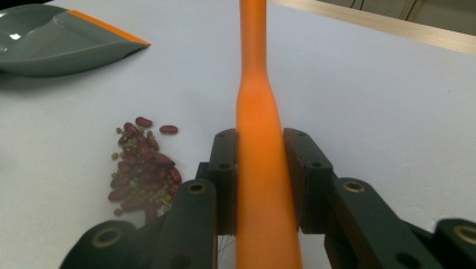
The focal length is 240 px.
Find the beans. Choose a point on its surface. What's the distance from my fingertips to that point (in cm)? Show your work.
Where the fingertips would meet: at (256, 152), depth ≈ 11.2 cm
Beans: at (142, 168), depth ≈ 18.0 cm
Ahead = object depth - fingertip depth = 18.0 - 11.2 = 6.8 cm
Right of the fingertips ≈ -7.9 cm
Down from the fingertips ≈ 1.7 cm
Total distance = sqrt(ahead^2 + right^2 + down^2) = sqrt(6.8^2 + (-7.9)^2 + 1.7^2) = 10.6 cm
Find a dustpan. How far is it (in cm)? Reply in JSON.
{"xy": [49, 46], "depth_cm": 30.1}
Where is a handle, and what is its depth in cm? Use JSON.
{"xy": [255, 112], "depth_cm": 9.4}
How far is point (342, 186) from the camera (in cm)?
7.0
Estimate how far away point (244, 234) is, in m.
0.07
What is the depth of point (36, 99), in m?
0.24
